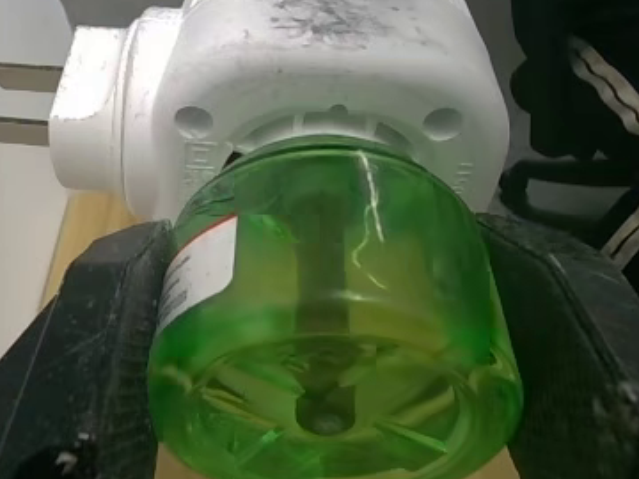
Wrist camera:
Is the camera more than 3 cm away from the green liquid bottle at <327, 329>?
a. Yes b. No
a
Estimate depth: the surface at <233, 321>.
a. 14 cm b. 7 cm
b
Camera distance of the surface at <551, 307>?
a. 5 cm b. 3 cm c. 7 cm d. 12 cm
c
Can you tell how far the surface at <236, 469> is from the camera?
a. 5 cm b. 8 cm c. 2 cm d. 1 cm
b
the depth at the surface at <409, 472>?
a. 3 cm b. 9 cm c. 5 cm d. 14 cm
b
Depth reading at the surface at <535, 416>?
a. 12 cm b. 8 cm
b
